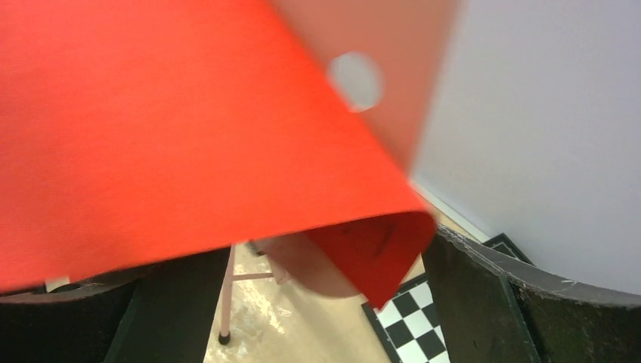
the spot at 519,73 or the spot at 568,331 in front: The spot at 568,331
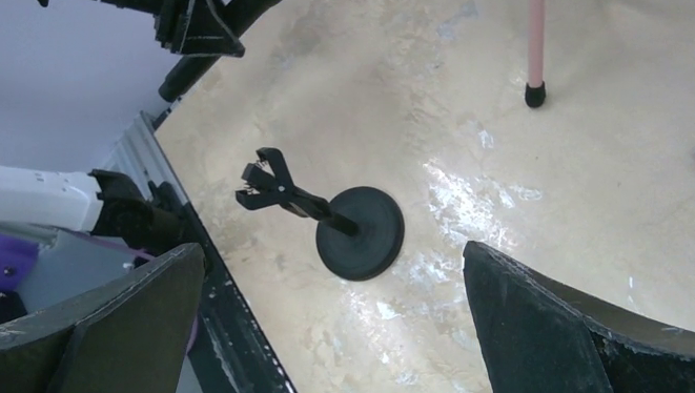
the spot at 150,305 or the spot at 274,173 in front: The spot at 150,305
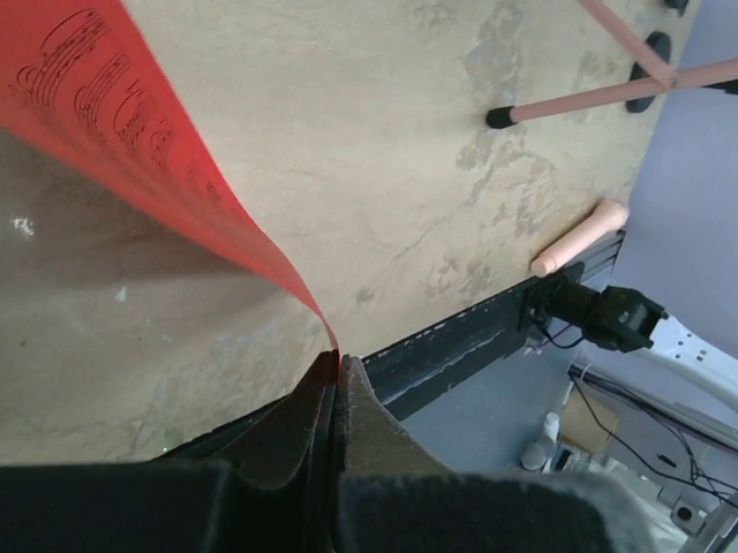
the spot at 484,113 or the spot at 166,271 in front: The spot at 166,271
